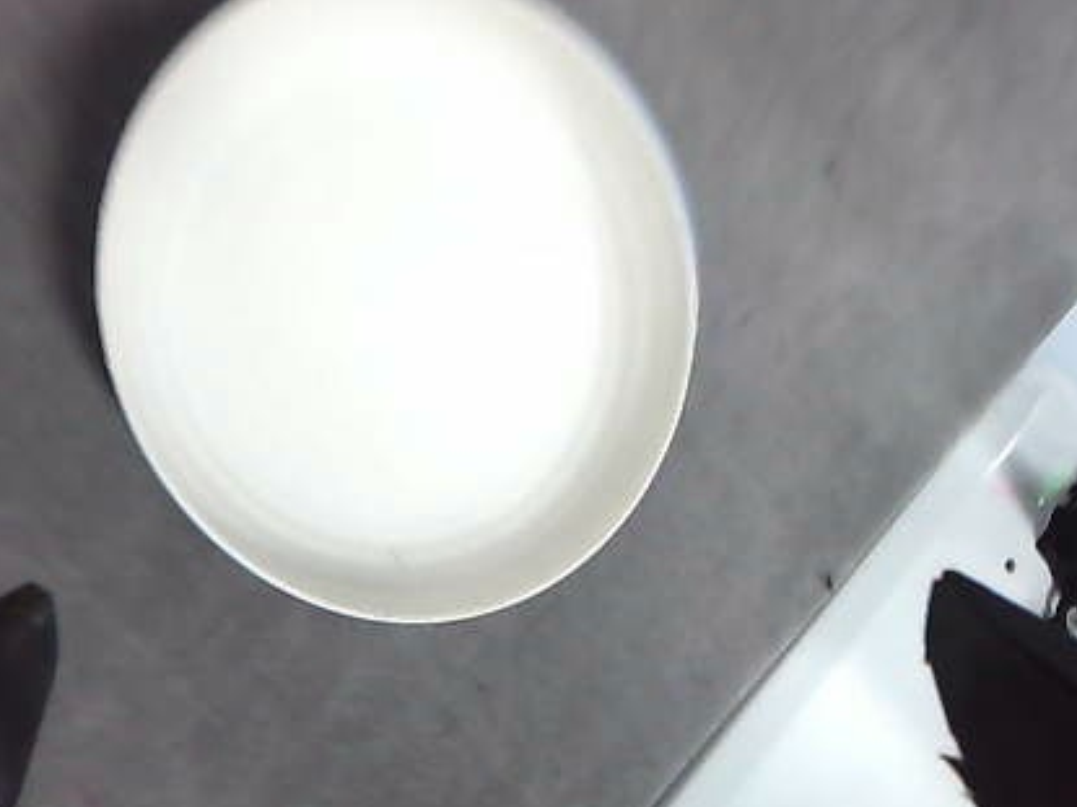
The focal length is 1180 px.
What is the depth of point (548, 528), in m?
0.396
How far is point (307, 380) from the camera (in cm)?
37.3
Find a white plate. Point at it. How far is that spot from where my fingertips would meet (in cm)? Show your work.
Where the fingertips would meet: pixel (506, 611), depth: about 12.3 cm
White plate: pixel (403, 289), depth: about 38.8 cm
Ahead = object depth - fingertip depth = 38.8 - 12.3 = 26.5 cm
Right of the fingertips: about -3.2 cm
Down from the fingertips: about -4.2 cm
Total distance = sqrt(ahead^2 + right^2 + down^2) = sqrt(26.5^2 + (-3.2)^2 + (-4.2)^2) = 27.0 cm
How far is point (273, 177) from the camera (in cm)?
36.8
